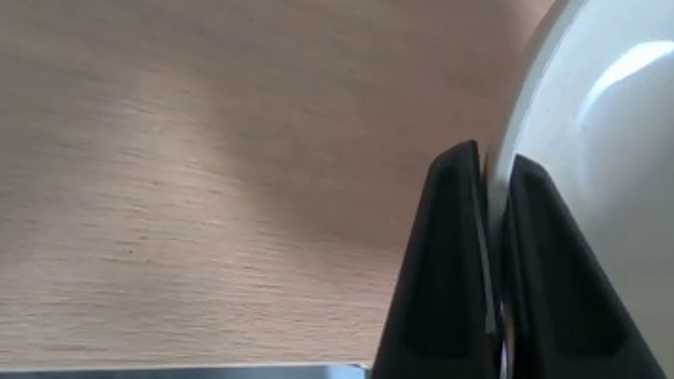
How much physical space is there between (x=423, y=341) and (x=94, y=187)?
0.08 meters

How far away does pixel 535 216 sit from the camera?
0.300 ft

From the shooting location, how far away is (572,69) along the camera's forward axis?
128 mm

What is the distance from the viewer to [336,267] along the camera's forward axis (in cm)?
16.2

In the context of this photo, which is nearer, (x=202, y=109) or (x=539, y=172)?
(x=539, y=172)

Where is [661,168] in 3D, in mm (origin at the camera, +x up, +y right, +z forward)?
(5, 81, 143)

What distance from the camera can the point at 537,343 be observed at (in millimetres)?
75

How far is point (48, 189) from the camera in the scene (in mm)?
123

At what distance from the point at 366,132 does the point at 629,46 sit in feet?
0.23

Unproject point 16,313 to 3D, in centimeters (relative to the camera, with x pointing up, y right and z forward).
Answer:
(-2.3, -5.8, 12.4)

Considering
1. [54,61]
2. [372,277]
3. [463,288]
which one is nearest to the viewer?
[463,288]

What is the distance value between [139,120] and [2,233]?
0.104 feet

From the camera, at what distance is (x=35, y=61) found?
123 millimetres

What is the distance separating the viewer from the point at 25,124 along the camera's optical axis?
12.1 centimetres

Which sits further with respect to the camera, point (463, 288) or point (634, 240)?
point (634, 240)

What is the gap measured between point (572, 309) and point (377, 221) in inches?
3.67

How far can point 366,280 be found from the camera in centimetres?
16.9

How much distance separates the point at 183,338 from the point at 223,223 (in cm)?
2.6

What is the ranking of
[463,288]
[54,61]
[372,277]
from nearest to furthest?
[463,288] < [54,61] < [372,277]

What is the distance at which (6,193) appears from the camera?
11.9 cm

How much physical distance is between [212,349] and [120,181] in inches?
1.70

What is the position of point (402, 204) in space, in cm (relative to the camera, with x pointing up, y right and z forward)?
(-0.4, 1.9, 17.4)

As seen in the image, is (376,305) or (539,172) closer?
(539,172)
